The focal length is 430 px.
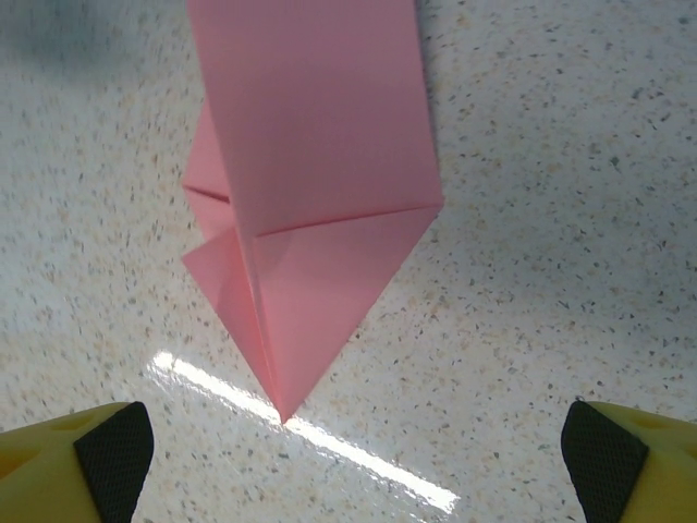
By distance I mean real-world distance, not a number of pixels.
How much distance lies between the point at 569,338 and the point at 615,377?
0.026 meters

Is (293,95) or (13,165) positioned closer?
(293,95)

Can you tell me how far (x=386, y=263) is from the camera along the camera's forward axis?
0.206 m

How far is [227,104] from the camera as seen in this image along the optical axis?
0.187 m

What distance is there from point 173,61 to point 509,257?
20.4cm

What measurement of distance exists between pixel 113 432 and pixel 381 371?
14.1 cm

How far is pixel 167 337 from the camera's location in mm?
227

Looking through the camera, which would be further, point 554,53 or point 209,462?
point 209,462

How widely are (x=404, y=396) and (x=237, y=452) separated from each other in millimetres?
92

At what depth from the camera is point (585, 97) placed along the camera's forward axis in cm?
19.4

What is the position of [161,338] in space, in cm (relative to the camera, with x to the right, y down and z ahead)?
(-10.1, 3.9, 22.8)

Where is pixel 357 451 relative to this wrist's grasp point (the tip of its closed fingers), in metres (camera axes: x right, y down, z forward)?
(0.002, 0.056, 0.115)

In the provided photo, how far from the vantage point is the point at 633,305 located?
0.188 meters

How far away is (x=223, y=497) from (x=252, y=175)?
16.5 centimetres

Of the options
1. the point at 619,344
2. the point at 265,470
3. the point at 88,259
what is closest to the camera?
the point at 619,344

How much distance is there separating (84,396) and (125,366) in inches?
1.23

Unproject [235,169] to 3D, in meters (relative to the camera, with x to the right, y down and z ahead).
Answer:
(-0.051, -0.043, 0.190)

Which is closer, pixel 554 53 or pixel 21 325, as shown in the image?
pixel 554 53

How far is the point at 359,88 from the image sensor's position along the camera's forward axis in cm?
20.1

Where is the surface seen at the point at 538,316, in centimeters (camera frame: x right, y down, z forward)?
(8.7, 2.3, 19.5)

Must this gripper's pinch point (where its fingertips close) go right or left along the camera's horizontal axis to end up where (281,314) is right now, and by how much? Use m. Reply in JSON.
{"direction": "left", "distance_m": 0.034}

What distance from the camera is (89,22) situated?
0.241 meters

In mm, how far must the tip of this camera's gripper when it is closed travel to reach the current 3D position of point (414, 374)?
117

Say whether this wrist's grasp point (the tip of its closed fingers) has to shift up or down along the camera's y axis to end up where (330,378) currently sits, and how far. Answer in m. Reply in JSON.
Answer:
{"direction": "down", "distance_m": 0.021}

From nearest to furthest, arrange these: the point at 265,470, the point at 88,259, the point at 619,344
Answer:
1. the point at 619,344
2. the point at 265,470
3. the point at 88,259

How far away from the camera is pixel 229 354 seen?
0.725 feet

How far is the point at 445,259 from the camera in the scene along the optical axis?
203mm
